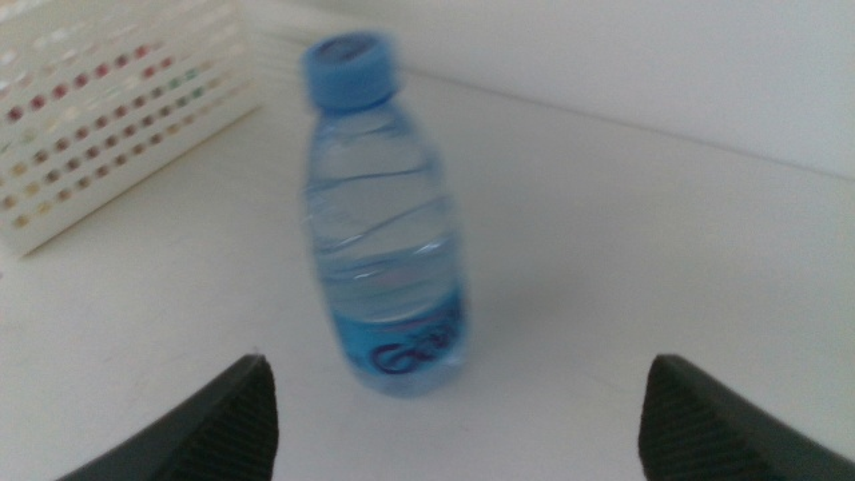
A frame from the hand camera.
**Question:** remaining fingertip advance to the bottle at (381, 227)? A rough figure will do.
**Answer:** About 11cm, forward only.

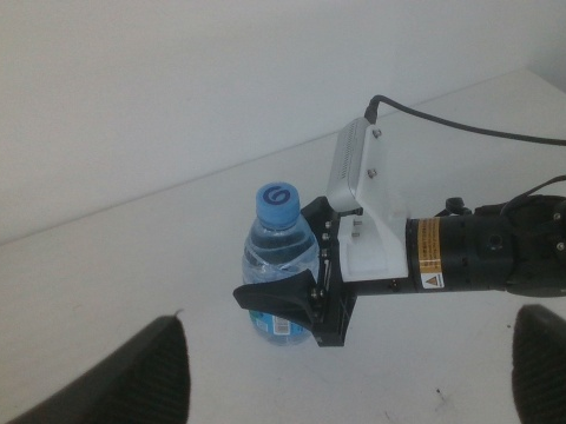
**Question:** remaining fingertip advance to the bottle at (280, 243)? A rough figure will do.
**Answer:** About 25cm, forward only.

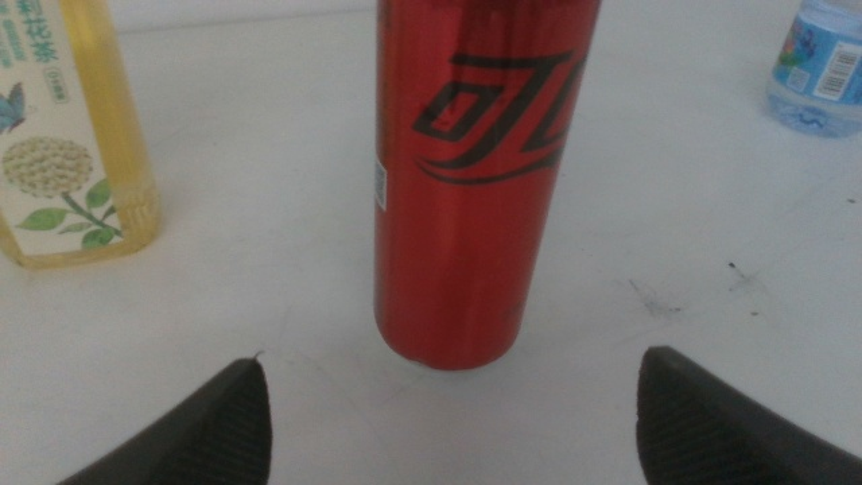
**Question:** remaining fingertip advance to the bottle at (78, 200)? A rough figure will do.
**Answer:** About 12cm, forward only.

